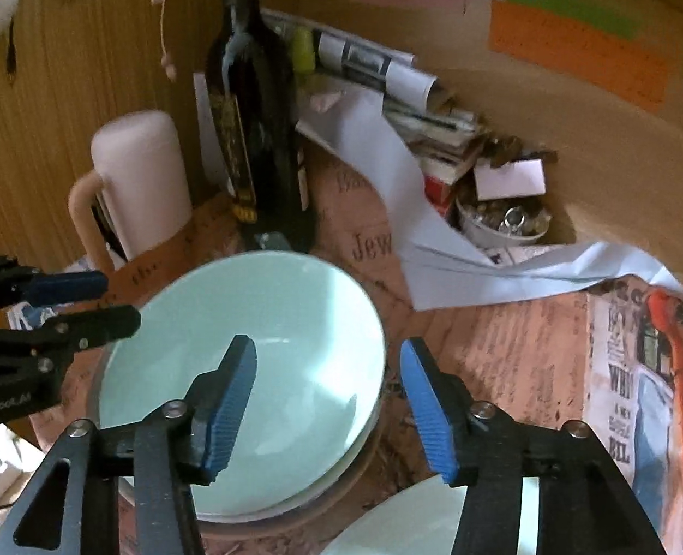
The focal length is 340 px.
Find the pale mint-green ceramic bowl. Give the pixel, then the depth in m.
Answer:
(299,392), 0.183 m

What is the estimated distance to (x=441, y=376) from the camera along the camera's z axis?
9.5cm

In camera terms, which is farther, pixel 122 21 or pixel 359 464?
pixel 122 21

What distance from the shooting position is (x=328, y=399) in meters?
0.17

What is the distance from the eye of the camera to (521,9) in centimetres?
22.9

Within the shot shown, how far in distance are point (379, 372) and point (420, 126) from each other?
224 millimetres

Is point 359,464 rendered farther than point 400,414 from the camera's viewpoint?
No

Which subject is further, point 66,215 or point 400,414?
point 66,215

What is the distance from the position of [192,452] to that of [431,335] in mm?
217

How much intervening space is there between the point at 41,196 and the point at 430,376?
0.34 meters

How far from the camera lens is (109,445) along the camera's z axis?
0.207ft

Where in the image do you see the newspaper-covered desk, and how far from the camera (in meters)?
[510, 354], 0.240 meters

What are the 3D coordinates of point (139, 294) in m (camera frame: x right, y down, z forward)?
(-0.190, 0.018, 0.277)

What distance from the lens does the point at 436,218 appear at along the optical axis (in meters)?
0.32

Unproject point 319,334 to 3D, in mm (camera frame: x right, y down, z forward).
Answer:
(-12, 32, 187)

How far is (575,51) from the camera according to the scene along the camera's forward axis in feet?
0.73

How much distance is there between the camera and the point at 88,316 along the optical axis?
0.13 metres

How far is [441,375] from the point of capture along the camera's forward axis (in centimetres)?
9.6

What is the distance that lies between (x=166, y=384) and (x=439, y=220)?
0.905ft
